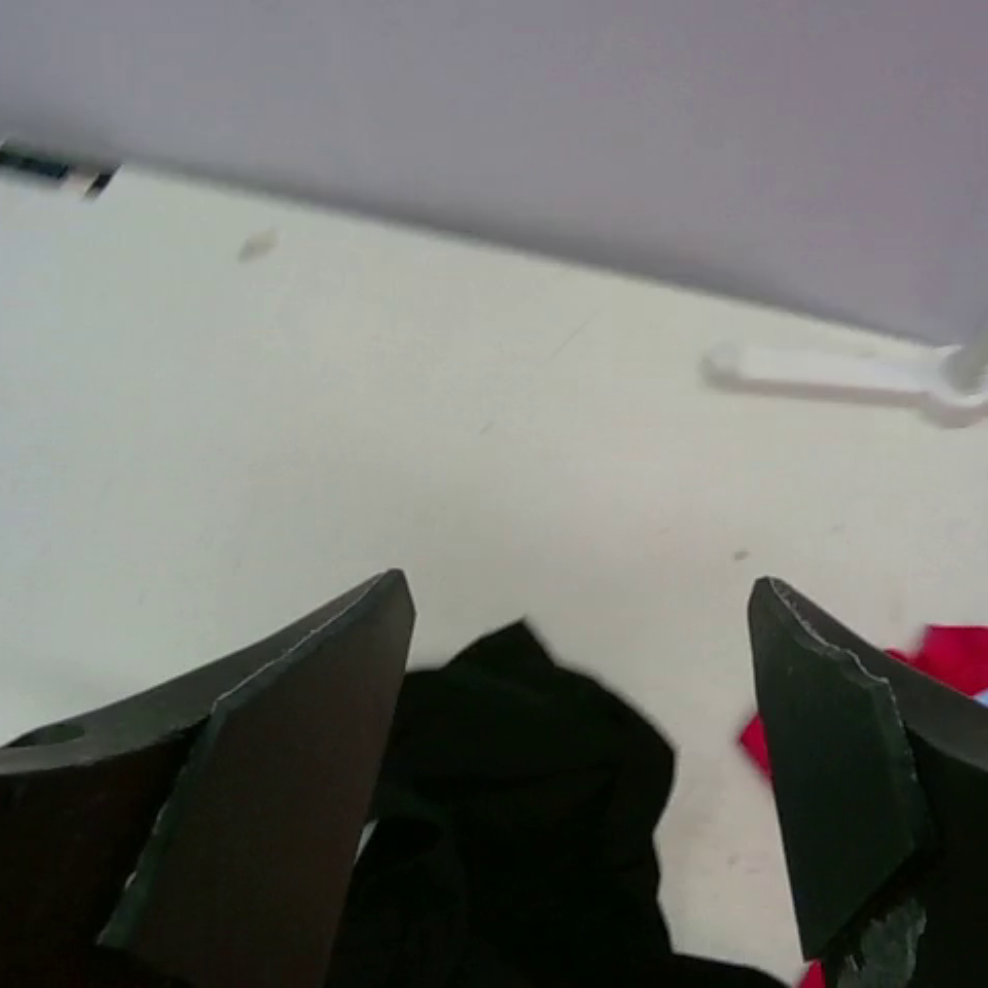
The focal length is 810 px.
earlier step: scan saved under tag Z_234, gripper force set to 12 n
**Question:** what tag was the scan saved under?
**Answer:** the scan was saved under tag Z_234.

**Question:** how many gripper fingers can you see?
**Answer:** there are two gripper fingers in view.

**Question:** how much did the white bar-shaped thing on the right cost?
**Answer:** can't tell from a photo

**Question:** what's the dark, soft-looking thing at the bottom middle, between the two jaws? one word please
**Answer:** cloth

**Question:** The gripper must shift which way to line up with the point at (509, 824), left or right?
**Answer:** Horizontally, the point at (509, 824) is offset from the gripper to the left.

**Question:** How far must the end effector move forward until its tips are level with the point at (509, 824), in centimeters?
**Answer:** The axial distance from the jaws to the point at (509, 824) is 6.4 cm.

